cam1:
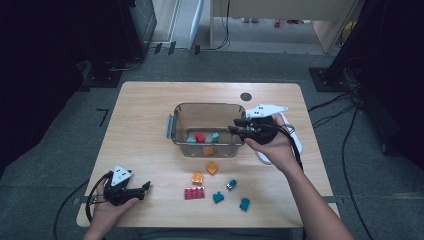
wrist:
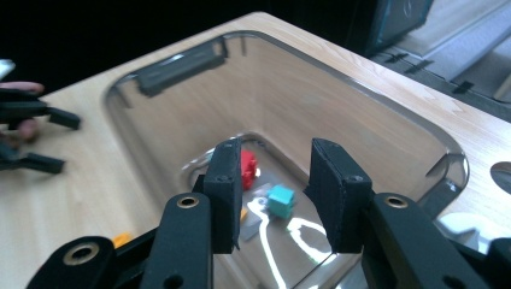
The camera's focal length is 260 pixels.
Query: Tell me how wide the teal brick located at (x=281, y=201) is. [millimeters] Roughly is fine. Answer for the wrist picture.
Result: Around 23 mm
